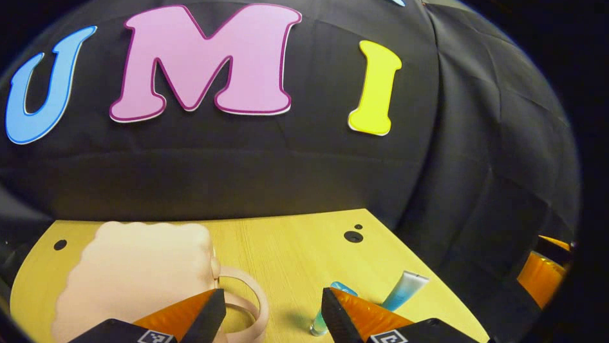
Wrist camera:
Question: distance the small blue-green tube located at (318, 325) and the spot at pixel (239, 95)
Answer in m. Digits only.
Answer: 0.478

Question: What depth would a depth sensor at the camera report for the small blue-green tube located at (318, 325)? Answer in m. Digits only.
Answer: 0.236

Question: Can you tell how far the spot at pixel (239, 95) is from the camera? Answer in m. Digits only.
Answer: 0.356

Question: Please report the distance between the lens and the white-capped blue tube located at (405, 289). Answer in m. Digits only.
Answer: 0.260

